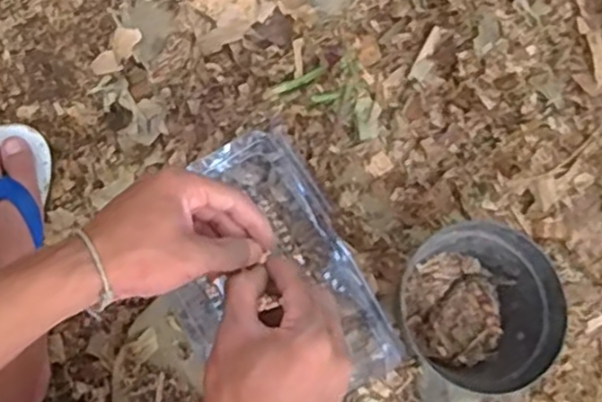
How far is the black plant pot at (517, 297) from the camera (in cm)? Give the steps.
Edges: (482, 221), (482, 395)
Actual size: about 14.7 cm
Apparent size = 395 - 221 = 174 px
Focal length: about 720 px
Depth = focal length * actual size / apparent size = 720 * 14.7 / 174 = 60.8 cm
